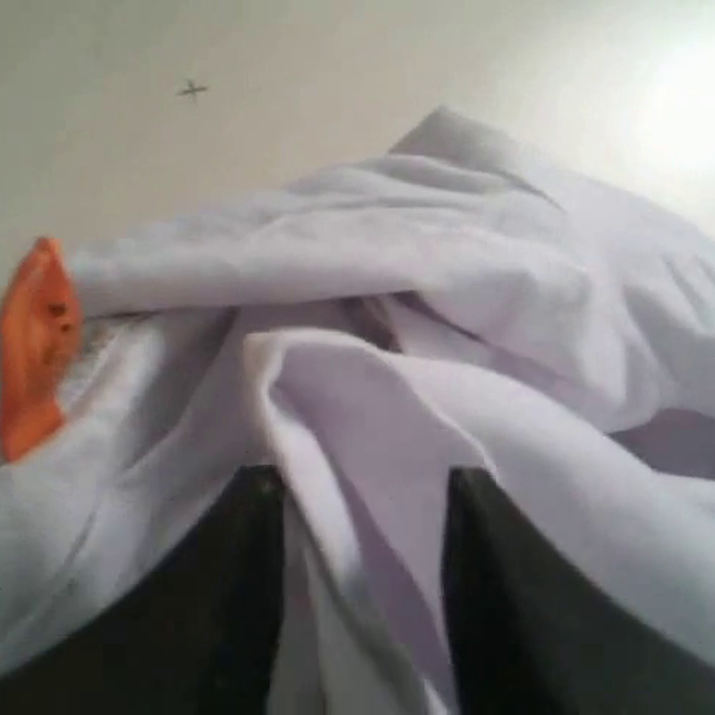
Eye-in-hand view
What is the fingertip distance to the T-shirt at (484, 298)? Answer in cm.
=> Distance is 8.1 cm.
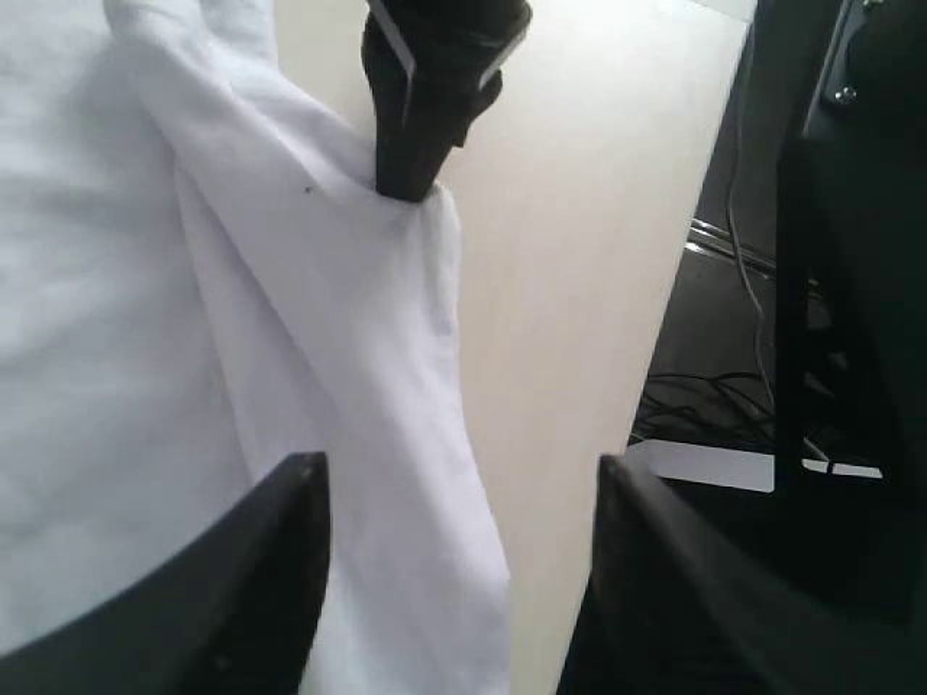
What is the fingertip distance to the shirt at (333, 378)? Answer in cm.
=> Distance is 17.4 cm.
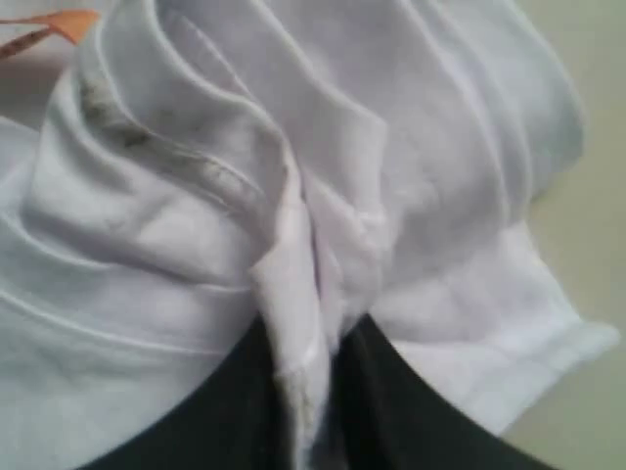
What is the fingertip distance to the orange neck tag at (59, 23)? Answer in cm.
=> Distance is 11.3 cm.
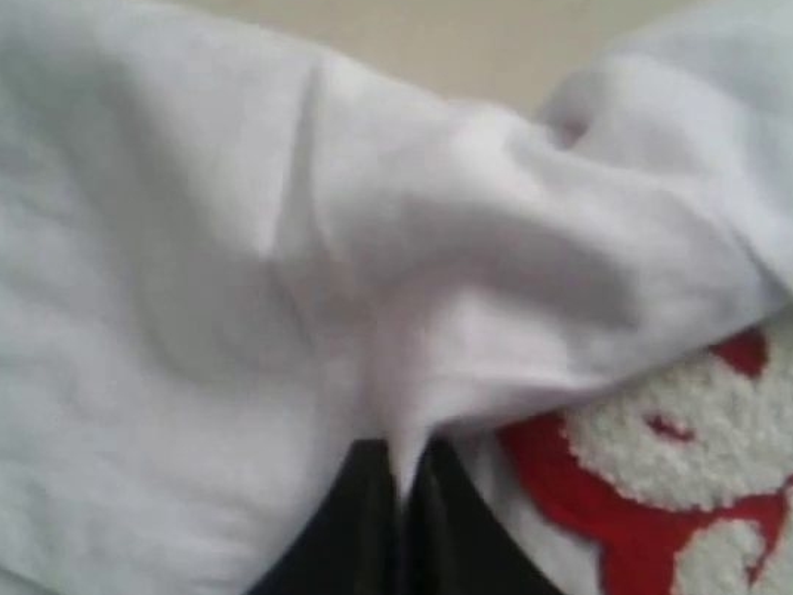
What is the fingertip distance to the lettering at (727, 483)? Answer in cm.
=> Distance is 5.2 cm.
